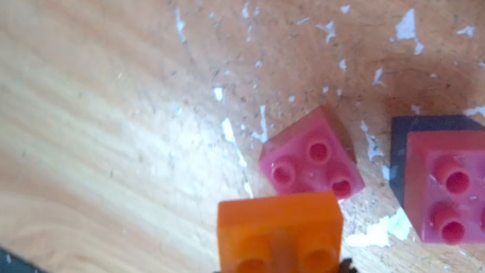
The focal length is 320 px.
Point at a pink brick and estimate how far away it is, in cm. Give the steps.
Location: (304, 161)
Edges: (274, 186), (343, 146)
Size in pixels = sqrt((343 - 274)^2 + (186 - 146)^2) = 80 px
Real size: about 3.0 cm
Distance = focal length * real size / size in pixels = 320 * 3.0 / 80 = 12.0 cm
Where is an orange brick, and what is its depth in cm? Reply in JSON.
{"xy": [279, 236], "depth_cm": 7.9}
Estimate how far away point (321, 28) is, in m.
0.13
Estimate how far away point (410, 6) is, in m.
0.13
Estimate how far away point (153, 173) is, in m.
0.15
